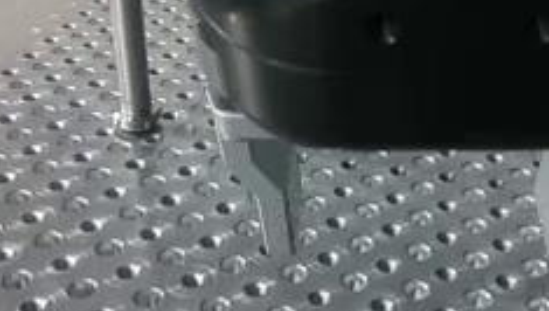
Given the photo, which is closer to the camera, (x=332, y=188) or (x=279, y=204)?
(x=279, y=204)

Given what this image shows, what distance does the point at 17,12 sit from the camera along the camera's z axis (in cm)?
40.8

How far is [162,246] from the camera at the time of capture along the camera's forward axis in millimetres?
240

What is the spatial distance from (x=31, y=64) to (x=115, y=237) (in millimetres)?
143

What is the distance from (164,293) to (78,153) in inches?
3.54

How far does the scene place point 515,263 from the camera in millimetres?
234

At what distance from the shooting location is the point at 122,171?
277 millimetres

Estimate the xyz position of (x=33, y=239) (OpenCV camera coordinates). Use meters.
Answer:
(-0.077, 0.028, 0.243)

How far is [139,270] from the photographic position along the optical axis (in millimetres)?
230

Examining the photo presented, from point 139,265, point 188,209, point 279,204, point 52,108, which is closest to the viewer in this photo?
point 279,204

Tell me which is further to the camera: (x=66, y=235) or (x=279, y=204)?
(x=66, y=235)

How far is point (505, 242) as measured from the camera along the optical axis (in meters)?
0.24

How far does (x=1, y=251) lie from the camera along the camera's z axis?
238mm

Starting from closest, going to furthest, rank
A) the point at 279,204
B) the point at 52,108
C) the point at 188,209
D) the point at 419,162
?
the point at 279,204, the point at 188,209, the point at 419,162, the point at 52,108

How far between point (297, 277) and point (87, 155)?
10.5 cm

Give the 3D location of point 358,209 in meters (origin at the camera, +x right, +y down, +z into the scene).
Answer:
(0.031, 0.020, 0.262)

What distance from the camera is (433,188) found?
273 mm

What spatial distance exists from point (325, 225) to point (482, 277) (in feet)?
0.19

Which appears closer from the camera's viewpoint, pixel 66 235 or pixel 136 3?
pixel 66 235

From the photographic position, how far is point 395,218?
0.26 metres

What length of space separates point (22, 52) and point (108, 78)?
0.05 meters

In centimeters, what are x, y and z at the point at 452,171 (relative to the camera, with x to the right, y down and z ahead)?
(7.2, 0.6, 28.3)
